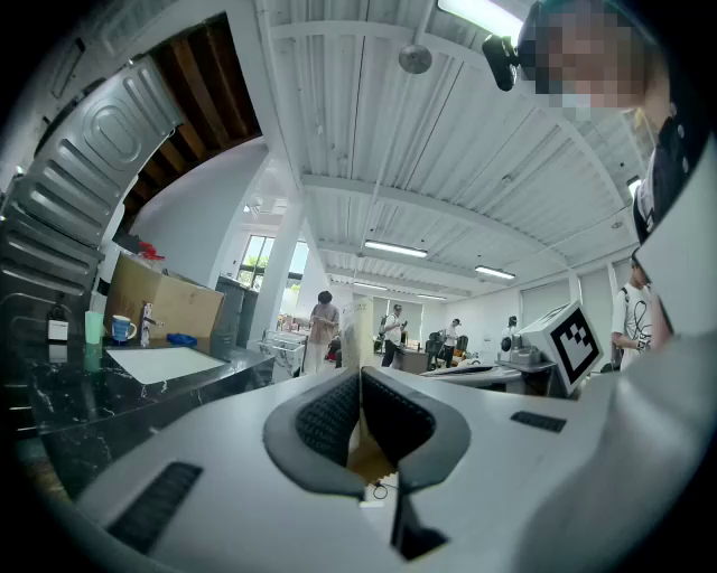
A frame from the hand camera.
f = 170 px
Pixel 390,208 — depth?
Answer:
2.440 m.
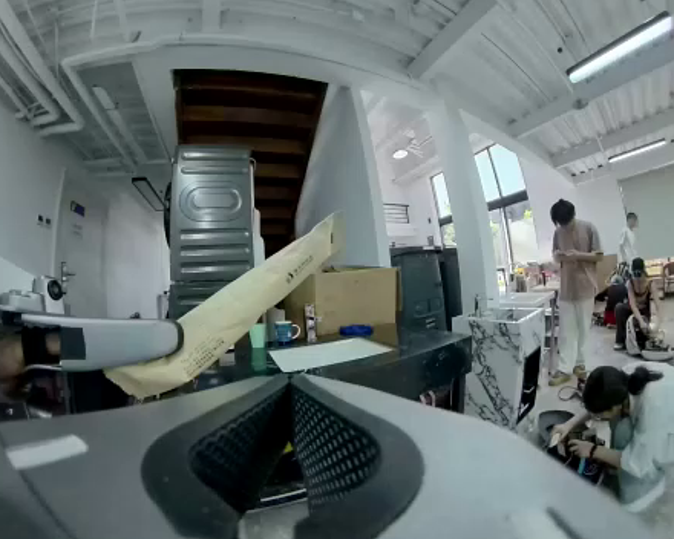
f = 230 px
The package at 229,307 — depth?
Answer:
0.143 m.
